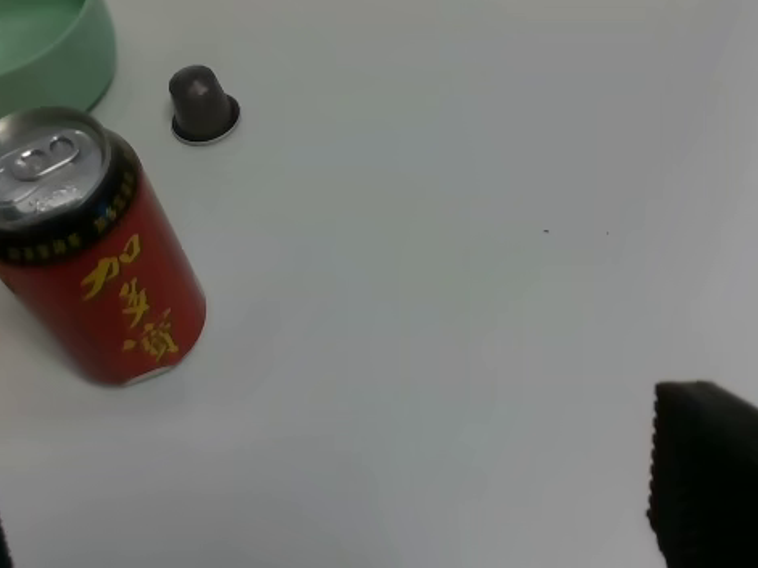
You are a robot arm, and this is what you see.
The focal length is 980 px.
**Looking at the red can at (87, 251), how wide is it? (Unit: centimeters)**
Close to 6.1 cm.

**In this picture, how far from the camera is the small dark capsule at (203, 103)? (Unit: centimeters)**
48.6 cm, roughly.

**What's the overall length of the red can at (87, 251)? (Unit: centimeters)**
Around 11.8 cm long.

